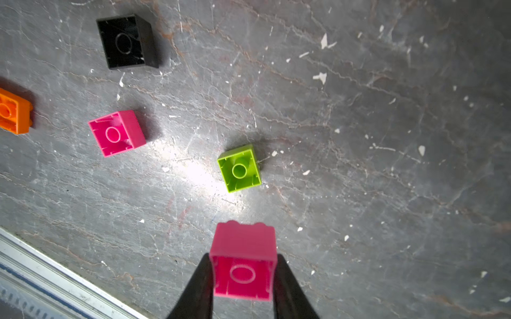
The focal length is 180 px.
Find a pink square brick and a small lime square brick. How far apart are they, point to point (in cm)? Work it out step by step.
Pink square brick: at (118, 133), depth ≈ 16.2 cm
Small lime square brick: at (237, 161), depth ≈ 15.9 cm
Difference across the image ≈ 11.0 cm
Depth difference = 16.2 - 15.9 = 0.3 cm
Distance = √(difference across the image² + depth difference²) = √(11.0² + 0.3²) = 11.0 cm
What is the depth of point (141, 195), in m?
0.196
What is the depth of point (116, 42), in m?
0.135
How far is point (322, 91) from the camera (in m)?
0.153
